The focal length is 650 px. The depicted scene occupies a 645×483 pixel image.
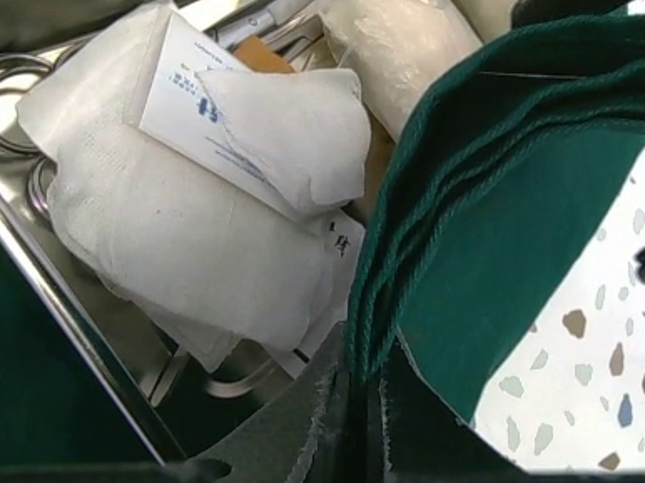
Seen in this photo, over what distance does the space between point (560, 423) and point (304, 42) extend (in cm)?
20.4

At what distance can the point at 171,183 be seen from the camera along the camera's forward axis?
0.583ft

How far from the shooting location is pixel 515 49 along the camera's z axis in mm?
111

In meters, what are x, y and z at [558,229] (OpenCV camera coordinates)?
(0.122, -0.006, 0.324)

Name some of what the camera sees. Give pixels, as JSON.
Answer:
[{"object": "drape", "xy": [563, 126]}]

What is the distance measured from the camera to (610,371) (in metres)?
0.326

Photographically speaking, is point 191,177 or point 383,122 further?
point 383,122

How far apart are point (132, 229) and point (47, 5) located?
6.6 cm

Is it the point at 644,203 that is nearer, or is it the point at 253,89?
the point at 253,89

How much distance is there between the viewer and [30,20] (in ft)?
0.602

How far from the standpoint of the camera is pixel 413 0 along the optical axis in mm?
259

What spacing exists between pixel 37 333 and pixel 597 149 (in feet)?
1.006

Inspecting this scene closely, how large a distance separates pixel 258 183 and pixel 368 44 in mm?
84

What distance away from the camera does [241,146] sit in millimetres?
190

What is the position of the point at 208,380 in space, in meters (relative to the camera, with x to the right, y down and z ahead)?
(-0.034, 0.042, 0.202)

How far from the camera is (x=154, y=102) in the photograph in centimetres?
18.0

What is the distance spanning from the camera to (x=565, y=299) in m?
0.318

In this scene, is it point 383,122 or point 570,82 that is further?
point 383,122
